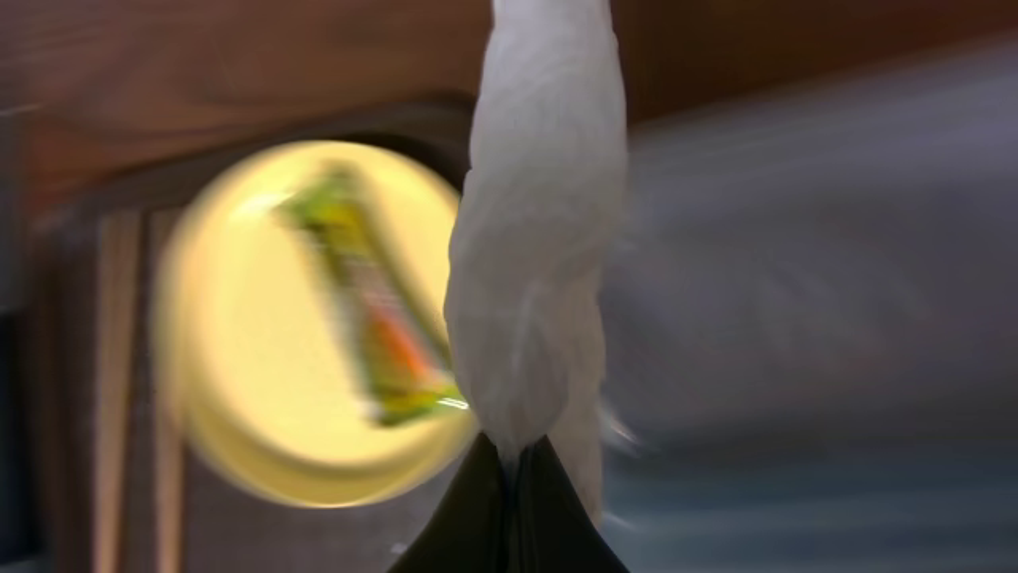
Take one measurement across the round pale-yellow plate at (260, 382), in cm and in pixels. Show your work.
Actual size ≈ 18.8 cm
Edges: (294, 144), (323, 504)
Size in the image = √((323 − 294)² + (504 − 144)²) = 361 px
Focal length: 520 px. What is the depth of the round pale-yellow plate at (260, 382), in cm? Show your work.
Distance from the camera = focal length × actual size / size in the image = 520 × 18.8 / 361 = 27.1 cm
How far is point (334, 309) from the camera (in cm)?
27.8
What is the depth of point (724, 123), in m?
0.248
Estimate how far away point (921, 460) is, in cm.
22.6
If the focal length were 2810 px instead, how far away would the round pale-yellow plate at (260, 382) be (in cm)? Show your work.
Distance from the camera = focal length × actual size / size in the image = 2810 × 18.8 / 361 = 146.3 cm
